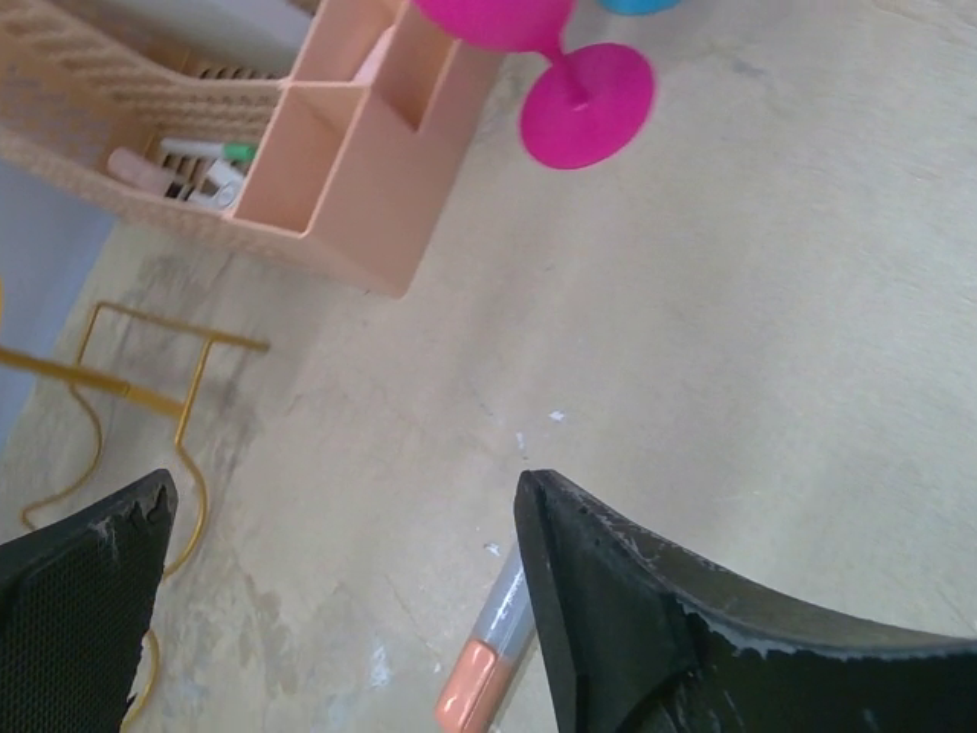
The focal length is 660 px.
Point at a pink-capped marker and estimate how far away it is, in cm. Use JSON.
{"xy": [484, 657], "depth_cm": 29.0}
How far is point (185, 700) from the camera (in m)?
0.404
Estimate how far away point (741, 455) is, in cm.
26.8
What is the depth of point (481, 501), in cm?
32.8
